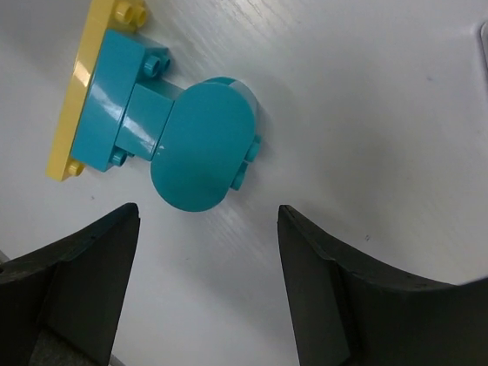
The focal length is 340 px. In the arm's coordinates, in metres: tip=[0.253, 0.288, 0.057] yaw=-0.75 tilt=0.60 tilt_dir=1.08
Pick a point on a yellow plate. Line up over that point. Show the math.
Yellow plate: pixel (86, 83)
Going straight down, the gripper lands at: (212, 201)
Gap right in the picture ≈ -0.056 m
Gap up in the picture ≈ 0.053 m
Picture right, in the arm's axes = (cos(yaw), sin(yaw)) = (cos(-0.75), sin(-0.75)) = (0.732, -0.682)
Picture up, in the arm's axes = (-sin(yaw), cos(yaw)) = (0.682, 0.732)
Move = gap right × picture right + gap up × picture up = -0.056 × (0.732, -0.682) + 0.053 × (0.682, 0.732) = (-0.005, 0.077) m
Goal = tip + move = (0.253, 0.288) + (-0.005, 0.077) = (0.248, 0.365) m
Length of the move = √((-0.005)² + 0.077²) = 0.077 m
Already lined up (within 0.02 m)? 0.077 ≥ 0.02, so no
